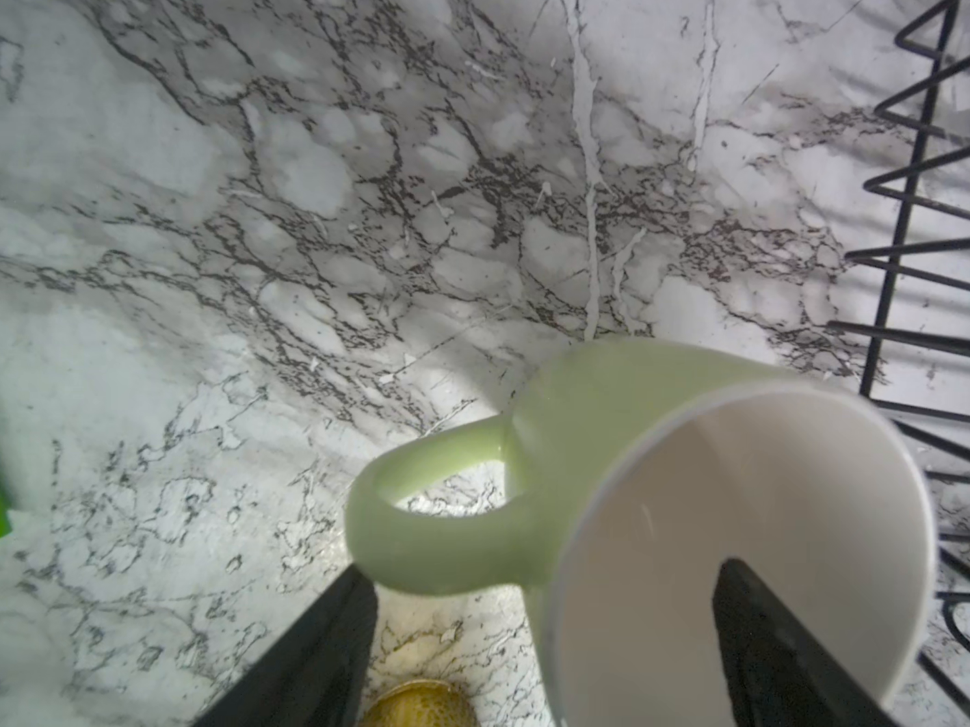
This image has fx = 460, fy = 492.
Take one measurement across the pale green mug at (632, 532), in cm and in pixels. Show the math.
True size ≈ 11.7 cm
Edges: (345, 532), (934, 532)
Size in the image = 934 - 345 = 589 px
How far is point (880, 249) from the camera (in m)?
0.20
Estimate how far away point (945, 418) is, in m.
0.22
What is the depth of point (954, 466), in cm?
23.1
